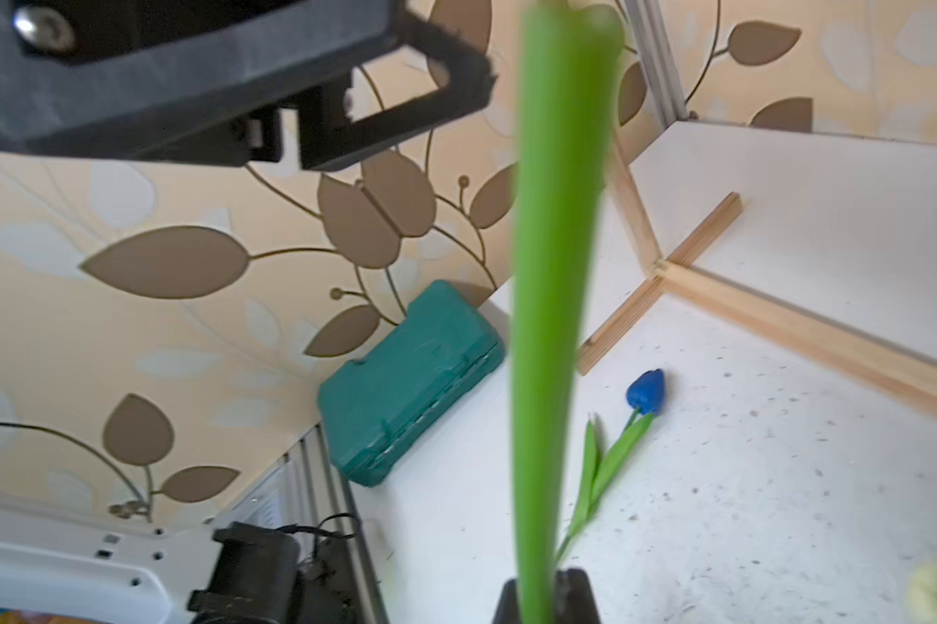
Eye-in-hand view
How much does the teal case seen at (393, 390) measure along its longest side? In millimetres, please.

Estimated 245mm.

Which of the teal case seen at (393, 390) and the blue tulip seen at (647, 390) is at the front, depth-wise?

The blue tulip is nearer.

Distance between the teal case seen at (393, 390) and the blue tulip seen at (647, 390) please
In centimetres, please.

Roughly 32.8cm.

